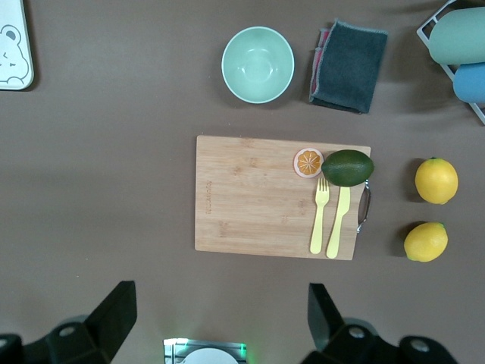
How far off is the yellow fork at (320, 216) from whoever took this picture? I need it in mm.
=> 579 mm
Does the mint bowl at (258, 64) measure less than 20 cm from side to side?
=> yep
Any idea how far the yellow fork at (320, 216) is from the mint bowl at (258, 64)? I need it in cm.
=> 30.9 cm
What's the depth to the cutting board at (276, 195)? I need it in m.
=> 0.575 m
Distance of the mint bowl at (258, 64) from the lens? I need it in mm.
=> 517 mm
